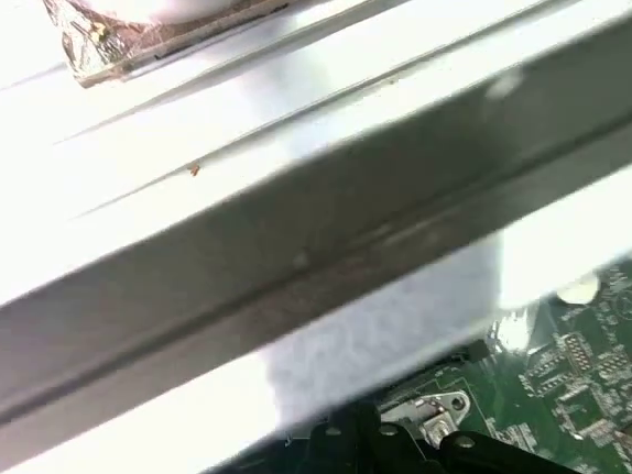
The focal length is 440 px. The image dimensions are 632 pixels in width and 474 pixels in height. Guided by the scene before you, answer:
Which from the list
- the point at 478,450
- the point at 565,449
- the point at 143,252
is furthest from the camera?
the point at 143,252

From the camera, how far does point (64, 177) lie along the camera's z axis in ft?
0.725

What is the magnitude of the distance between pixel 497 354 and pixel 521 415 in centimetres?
2.6

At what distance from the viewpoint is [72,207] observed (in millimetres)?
219

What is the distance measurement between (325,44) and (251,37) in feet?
0.128

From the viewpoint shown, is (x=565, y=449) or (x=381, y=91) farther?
(x=381, y=91)

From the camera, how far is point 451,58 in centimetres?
22.6

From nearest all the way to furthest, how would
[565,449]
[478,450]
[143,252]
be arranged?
[478,450] < [565,449] < [143,252]

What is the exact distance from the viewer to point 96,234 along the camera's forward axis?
8.55 inches

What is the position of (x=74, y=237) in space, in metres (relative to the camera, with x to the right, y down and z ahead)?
(-0.119, 0.000, 0.217)

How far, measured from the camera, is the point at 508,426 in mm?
176

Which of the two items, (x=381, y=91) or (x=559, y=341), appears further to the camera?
(x=381, y=91)

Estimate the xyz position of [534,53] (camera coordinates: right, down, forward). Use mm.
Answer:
(116, -98, 226)

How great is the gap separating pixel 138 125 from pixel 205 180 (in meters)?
0.045

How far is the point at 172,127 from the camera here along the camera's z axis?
0.736ft

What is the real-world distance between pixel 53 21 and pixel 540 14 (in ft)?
0.837

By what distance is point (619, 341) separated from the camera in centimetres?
18.0

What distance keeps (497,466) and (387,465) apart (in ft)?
0.084

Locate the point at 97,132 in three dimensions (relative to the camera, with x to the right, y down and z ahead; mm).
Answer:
(-112, -54, 224)

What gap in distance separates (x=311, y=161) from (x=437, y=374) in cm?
11.7

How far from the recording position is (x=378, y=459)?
0.102m

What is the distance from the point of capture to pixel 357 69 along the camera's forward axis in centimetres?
22.7

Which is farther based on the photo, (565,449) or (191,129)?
(191,129)
